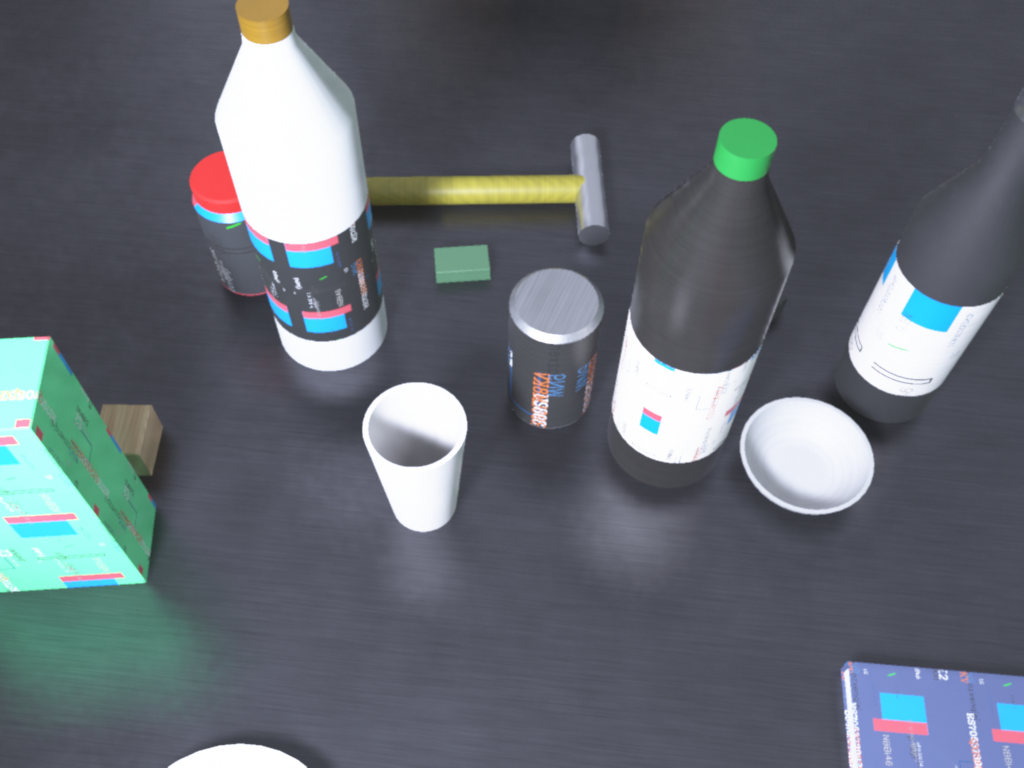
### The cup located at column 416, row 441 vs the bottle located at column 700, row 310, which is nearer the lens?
The bottle

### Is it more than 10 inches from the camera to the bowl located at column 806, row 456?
Yep

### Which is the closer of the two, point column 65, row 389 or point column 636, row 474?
Point column 65, row 389

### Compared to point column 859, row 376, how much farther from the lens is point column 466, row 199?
4.8 inches

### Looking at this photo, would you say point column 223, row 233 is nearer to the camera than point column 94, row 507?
Nope

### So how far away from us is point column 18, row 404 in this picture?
21.5 inches

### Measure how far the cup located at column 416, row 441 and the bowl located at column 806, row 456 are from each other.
11.7 inches

